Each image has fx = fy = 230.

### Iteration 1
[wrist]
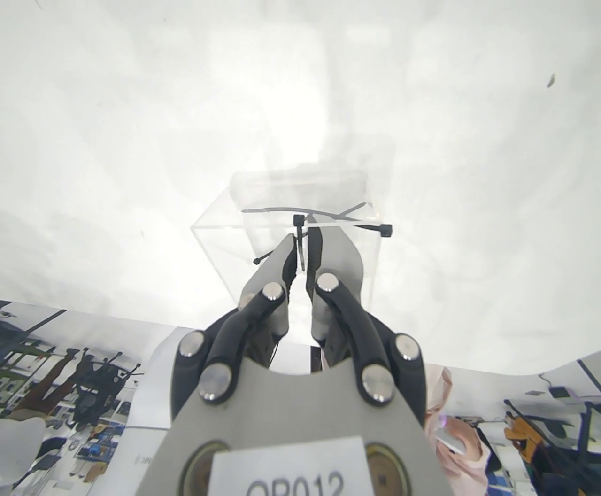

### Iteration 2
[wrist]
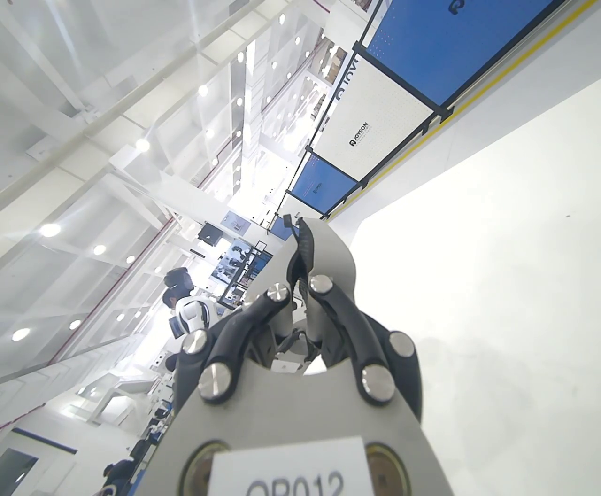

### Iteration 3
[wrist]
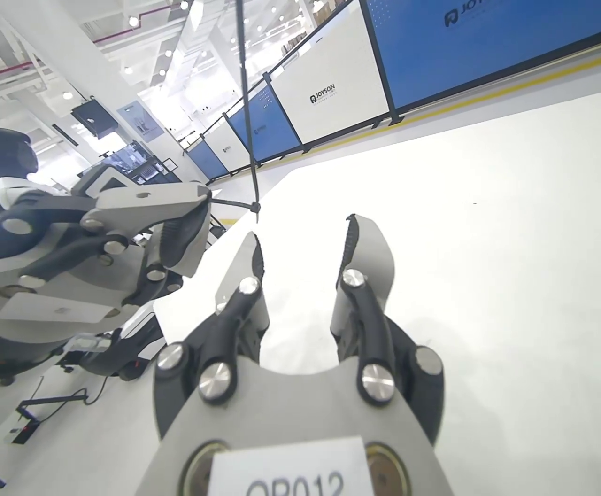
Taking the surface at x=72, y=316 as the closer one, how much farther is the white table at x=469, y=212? 0.13 m
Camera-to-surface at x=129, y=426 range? 1.13 m
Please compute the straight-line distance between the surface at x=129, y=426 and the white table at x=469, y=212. 1.80 m
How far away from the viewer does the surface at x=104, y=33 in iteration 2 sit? 2.96 m
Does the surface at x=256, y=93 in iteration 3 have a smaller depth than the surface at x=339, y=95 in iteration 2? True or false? false
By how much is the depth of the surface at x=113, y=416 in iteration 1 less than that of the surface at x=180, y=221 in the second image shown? 2.01 m
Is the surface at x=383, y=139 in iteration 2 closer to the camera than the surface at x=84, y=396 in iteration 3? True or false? false
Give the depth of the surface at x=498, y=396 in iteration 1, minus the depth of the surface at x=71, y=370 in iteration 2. -2.53 m
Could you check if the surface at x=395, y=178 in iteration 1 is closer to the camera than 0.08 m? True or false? false
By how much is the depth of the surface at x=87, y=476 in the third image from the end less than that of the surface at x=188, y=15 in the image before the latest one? 0.79 m
